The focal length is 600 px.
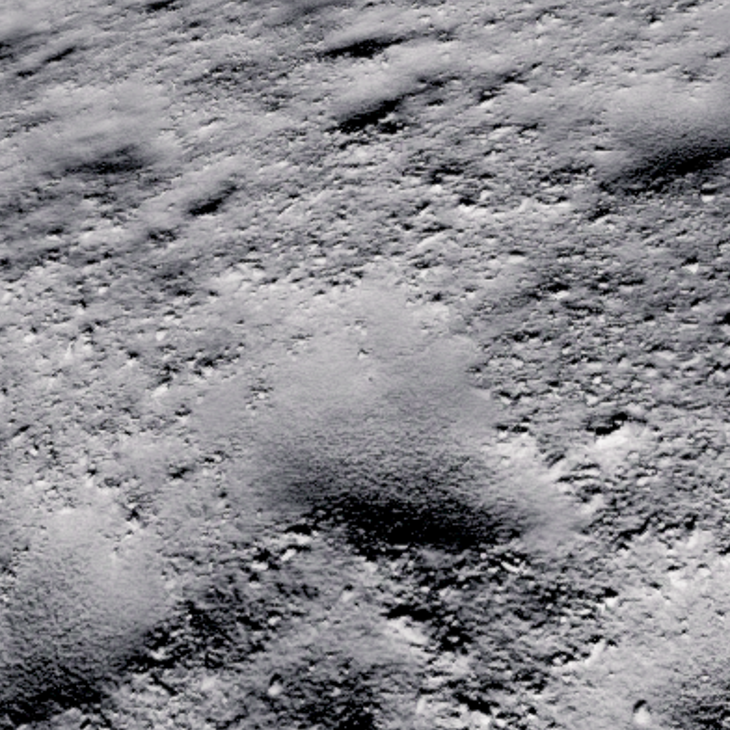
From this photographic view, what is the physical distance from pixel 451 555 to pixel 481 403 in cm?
70

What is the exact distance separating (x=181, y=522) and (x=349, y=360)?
1.14 m

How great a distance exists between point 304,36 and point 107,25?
3019mm

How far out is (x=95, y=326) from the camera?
388cm

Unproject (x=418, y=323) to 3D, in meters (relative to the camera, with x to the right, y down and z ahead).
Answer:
(0.29, -0.23, 3.17)

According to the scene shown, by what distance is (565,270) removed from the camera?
3.07 m

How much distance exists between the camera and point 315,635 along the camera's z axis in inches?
95.6

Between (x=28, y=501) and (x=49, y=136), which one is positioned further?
(x=49, y=136)

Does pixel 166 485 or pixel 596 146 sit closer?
pixel 166 485

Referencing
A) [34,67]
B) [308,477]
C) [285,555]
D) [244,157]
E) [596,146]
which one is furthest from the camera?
[34,67]

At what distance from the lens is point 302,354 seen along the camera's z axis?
328cm

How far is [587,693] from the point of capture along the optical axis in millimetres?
2046

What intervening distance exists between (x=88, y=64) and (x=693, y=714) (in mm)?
7442

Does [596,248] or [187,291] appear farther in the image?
[187,291]

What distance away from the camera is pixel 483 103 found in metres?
4.09

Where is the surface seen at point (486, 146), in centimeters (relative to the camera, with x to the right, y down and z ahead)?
(80, -143, 383)

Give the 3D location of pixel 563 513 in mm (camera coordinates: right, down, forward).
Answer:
(793, 587, 2366)

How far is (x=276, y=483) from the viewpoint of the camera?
2.87 meters

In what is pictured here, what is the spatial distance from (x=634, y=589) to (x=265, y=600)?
57.7 inches

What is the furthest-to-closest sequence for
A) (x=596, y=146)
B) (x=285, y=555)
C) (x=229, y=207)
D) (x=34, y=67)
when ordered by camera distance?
(x=34, y=67), (x=229, y=207), (x=596, y=146), (x=285, y=555)

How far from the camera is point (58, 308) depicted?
409 cm

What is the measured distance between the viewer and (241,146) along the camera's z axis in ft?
15.2

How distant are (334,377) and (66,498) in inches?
59.8
